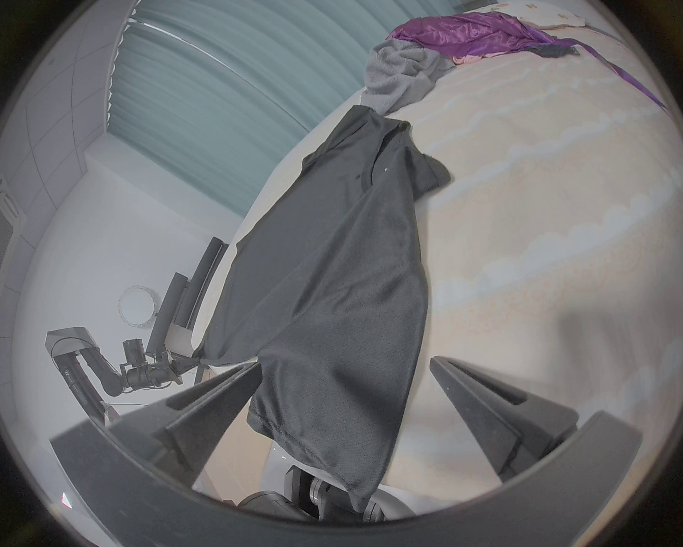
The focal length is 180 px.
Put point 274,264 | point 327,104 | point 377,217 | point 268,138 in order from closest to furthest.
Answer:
1. point 377,217
2. point 274,264
3. point 327,104
4. point 268,138

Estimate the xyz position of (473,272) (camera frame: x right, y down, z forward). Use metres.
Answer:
(0.073, 0.000, 0.089)

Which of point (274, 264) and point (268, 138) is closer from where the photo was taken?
point (274, 264)

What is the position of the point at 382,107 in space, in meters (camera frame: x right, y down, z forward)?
(0.076, -0.301, 0.260)

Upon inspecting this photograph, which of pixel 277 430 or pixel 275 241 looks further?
pixel 275 241

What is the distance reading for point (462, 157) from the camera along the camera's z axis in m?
0.12

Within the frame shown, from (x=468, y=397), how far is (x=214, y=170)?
8.585ft

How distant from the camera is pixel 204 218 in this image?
203.8cm

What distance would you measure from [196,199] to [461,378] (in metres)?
2.93

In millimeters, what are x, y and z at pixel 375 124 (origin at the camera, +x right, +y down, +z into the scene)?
(57, -247, 253)

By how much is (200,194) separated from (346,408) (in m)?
2.93

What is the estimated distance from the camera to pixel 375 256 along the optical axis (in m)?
0.14

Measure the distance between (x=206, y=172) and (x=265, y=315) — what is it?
2530mm

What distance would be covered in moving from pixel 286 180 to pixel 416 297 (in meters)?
0.64

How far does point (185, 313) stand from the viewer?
5.569 feet

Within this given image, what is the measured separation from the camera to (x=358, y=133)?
0.29m

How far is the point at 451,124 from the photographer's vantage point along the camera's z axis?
0.15 m

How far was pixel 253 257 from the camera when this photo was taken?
40.2cm

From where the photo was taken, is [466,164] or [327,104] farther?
[327,104]

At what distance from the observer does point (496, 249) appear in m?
0.08

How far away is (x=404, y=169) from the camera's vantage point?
144mm

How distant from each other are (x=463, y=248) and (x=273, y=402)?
0.19 m

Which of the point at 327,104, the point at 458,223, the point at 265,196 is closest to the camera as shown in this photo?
the point at 458,223
